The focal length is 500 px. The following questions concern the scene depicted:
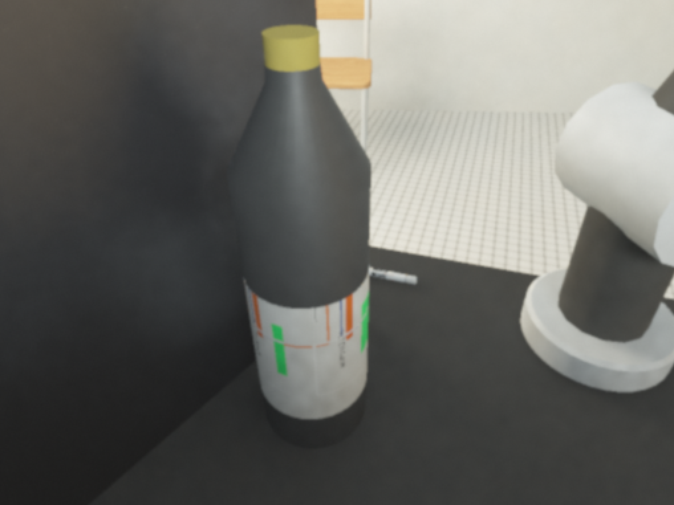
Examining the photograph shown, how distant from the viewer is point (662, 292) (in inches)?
16.24

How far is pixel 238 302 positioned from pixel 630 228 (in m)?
0.313

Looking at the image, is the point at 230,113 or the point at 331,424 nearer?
the point at 230,113

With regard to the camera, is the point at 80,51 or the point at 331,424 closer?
the point at 80,51

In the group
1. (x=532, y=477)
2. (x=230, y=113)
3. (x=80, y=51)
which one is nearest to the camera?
(x=80, y=51)

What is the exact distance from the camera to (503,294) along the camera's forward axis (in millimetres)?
547

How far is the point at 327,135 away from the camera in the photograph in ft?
0.870

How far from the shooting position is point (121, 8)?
25.5 centimetres

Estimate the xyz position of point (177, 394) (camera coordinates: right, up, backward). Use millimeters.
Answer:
(-129, -114, -408)

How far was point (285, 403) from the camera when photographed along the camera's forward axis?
379 mm

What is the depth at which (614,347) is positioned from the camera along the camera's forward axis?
439mm

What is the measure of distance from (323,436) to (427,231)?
1.746 metres

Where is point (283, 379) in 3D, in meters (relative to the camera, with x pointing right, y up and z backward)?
(-0.039, -0.091, -0.362)

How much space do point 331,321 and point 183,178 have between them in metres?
0.136

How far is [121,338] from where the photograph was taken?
34.1 cm

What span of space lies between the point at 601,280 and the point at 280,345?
27.5 centimetres

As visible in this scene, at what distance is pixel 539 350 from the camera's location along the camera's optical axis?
18.53 inches
